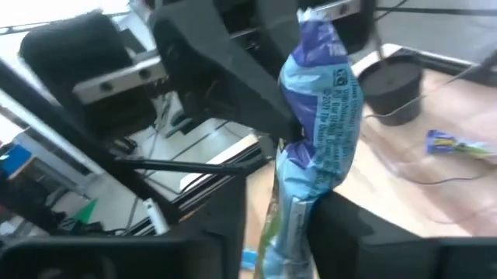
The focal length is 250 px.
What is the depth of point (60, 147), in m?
3.930
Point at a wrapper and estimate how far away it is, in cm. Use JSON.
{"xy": [320, 85], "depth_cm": 7.2}
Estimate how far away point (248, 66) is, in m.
0.093
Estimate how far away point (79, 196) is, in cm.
407.3
